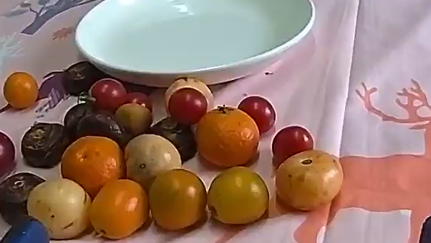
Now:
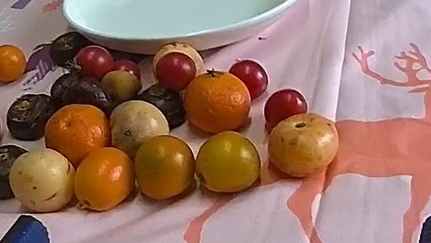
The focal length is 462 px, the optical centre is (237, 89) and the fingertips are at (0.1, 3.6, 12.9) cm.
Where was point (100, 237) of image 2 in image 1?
out of view
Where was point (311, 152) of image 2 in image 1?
[317, 188]
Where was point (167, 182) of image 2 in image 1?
[180, 213]
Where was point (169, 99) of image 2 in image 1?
[181, 133]
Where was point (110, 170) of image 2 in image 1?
[125, 201]
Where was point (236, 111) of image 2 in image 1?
[245, 146]
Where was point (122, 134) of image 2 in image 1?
[137, 166]
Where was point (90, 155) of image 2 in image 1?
[106, 187]
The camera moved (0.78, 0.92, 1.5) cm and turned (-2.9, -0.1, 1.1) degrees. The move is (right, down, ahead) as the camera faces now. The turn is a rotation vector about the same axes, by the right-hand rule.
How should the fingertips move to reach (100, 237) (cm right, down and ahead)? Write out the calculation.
Match in image 1: out of view, so can't triangulate
Estimated depth ~ 24.6 cm
Right of the camera ~ -7.8 cm
Down from the camera ~ 8.5 cm
Offset = (right, down, depth) - fingertips = (-7.8, 8.5, 24.6) - (0.1, 3.6, 12.9) = (-7.9, 4.9, 11.7) cm
Is that point where the fingertips would close? no
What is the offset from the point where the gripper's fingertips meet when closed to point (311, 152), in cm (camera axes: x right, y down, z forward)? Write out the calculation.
Match in image 1: (317, 188)
Lens distortion: too large to triangulate
Estimated depth ~ 26.5 cm
Right of the camera = (x - centre x) * depth / focal length = (311 - 237) * 26.5 / 462 = 4.2 cm
Down from the camera = (y - centre y) * depth / focal length = (152 - 89) * 26.5 / 462 = 3.6 cm
Offset = (right, down, depth) - fingertips = (4.2, 3.6, 26.5) - (0.1, 3.6, 12.9) = (4.1, 0.0, 13.6) cm
Is that point where the fingertips would close? no
